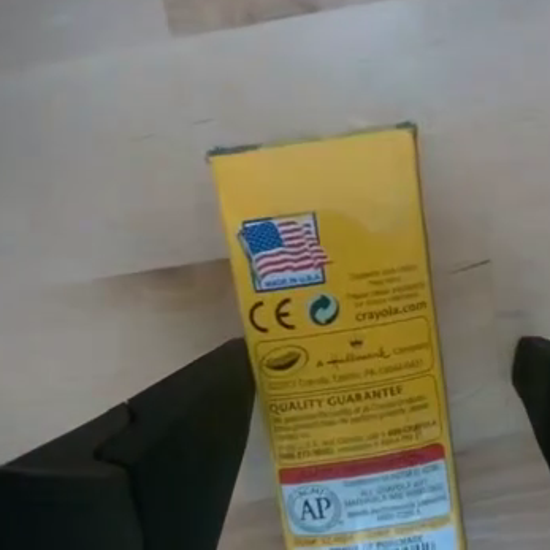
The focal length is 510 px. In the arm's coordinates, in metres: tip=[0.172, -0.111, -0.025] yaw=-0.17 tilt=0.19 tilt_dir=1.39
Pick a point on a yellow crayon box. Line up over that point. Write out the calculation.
Yellow crayon box: pixel (343, 352)
Going straight down, the gripper lands at: (396, 358)
Offset right in the picture ≈ -0.011 m
Offset up in the picture ≈ 0.006 m
Picture right, in the arm's axes = (cos(yaw), sin(yaw)) = (cos(-0.17), sin(-0.17)) = (0.986, -0.169)
Picture up, in the arm's axes = (-sin(yaw), cos(yaw)) = (0.169, 0.986)
Move = offset right · picture right + offset up · picture up = -0.011 · (0.986, -0.169) + 0.006 · (0.169, 0.986) = (-0.010, 0.008) m
Target = tip + move = (0.172, -0.111) + (-0.010, 0.008) = (0.162, -0.103) m
Length of the move = √((-0.010)² + 0.008²) = 0.013 m
Already lined up (within 0.02 m)? 0.013 < 0.02, so yes
